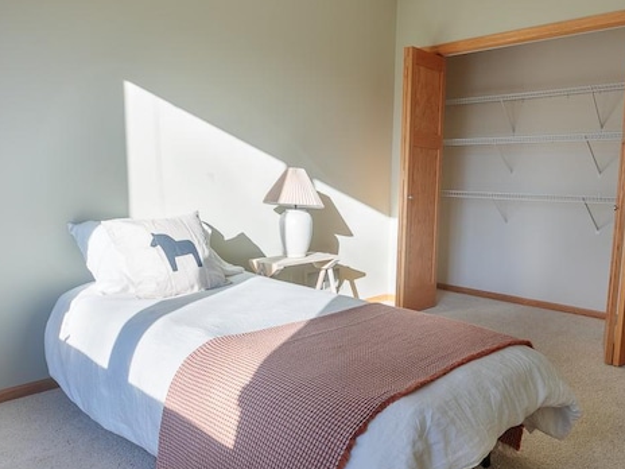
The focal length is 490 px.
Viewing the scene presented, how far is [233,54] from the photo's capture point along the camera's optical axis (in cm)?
325

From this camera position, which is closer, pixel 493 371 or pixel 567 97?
pixel 493 371

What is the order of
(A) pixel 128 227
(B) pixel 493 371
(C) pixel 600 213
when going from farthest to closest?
(C) pixel 600 213
(A) pixel 128 227
(B) pixel 493 371

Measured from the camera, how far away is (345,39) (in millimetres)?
3940

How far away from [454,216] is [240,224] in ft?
8.07

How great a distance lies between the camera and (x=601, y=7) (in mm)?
3188

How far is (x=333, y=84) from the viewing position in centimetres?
389

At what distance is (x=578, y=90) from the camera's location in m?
3.86

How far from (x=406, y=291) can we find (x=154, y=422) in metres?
2.64

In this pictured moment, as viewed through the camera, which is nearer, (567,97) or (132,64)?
(132,64)

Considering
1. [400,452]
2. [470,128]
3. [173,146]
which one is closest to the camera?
[400,452]

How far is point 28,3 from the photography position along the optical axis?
248 centimetres

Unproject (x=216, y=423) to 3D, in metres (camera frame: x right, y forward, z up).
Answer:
(-0.28, 1.45, -0.55)

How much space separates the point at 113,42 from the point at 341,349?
82.6 inches

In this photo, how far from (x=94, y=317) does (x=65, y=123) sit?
1.05 m

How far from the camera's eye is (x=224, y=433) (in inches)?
55.8

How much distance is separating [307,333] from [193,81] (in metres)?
1.91

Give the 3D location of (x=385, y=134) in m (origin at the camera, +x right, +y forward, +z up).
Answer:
(0.66, 4.40, 0.89)

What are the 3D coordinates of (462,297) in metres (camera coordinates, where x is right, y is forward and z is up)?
(1.47, 4.68, -0.61)

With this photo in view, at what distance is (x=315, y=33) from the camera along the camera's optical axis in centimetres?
372

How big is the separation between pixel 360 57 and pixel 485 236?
2.04 metres

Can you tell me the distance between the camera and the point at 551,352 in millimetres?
3130

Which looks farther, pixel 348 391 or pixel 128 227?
pixel 128 227
